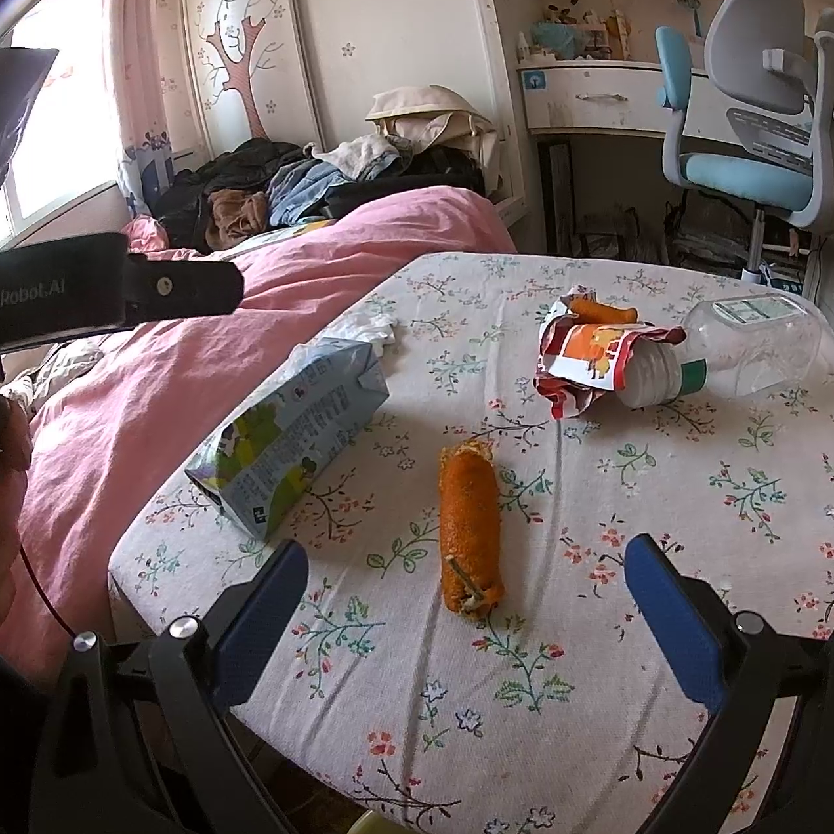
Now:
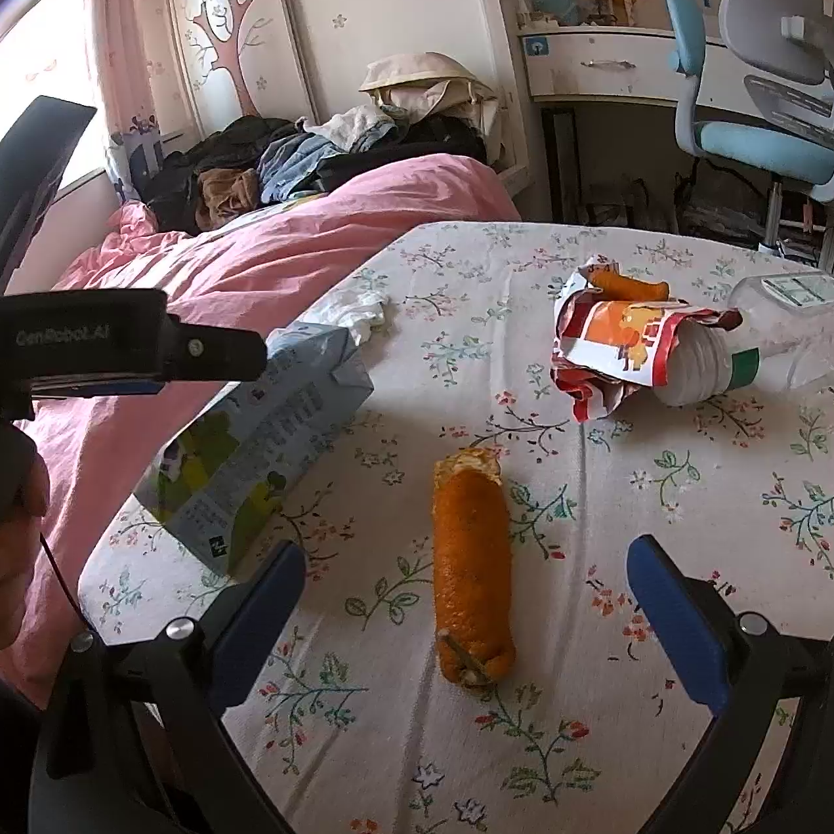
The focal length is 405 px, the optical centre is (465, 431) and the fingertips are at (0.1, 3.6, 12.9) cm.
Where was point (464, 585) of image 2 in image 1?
[464, 534]
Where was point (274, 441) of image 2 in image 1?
[309, 432]
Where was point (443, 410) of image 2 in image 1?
[446, 413]
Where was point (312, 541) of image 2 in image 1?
[338, 512]
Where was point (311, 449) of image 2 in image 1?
[337, 442]
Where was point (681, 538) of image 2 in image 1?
[637, 509]
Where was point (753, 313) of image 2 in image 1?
[703, 331]
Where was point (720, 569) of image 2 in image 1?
[670, 532]
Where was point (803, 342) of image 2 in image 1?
[747, 353]
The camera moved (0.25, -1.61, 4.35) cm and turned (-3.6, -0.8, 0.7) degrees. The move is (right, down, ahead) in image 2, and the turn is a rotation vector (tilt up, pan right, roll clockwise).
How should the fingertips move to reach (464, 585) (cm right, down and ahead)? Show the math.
In image 1: (464, 534)
Lens distortion: small
Corrected for the turn = (464, 534) rotated by (3.6, 0.8, -0.7) degrees = (471, 507)
Parallax in y = 507 − 585 = -78 px
Pixels from centre = 507 − 431 = 76 px
Depth = (focal length × move down − pixels from centre × move ahead) / parallax = (405 × (-1.61) − 76 × 4.35) / (-78) = (-652.05 − 330.6) / (-78) = -982.65 / (-78) = 12.6 cm
Right of the camera ≈ 0.0 cm
Down from the camera ≈ 5.1 cm
Offset = (right, down, depth) − fingertips = (0.0, 5.1, 12.6) − (0.1, 3.6, 12.9) = (-0.1, 1.5, -0.3) cm
Between the fingers? maybe
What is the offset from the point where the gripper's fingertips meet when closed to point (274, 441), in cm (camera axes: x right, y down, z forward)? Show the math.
In image 1: (309, 432)
Lens distortion: too large to triangulate
Depth ≈ 16.2 cm
Right of the camera ≈ -8.3 cm
Down from the camera ≈ 0.4 cm
Offset = (right, down, depth) − fingertips = (-8.3, 0.4, 16.2) − (0.1, 3.6, 12.9) = (-8.4, -3.2, 3.3) cm
Between the fingers? no
